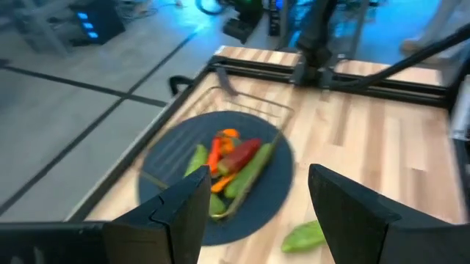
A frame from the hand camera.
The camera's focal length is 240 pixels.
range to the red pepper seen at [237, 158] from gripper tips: 421 millimetres
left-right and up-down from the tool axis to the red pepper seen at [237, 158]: 11 millimetres to the left, 176 millimetres down
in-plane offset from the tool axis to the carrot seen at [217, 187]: 54 millimetres to the left, 228 millimetres down
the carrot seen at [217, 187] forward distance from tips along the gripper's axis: 349 millimetres
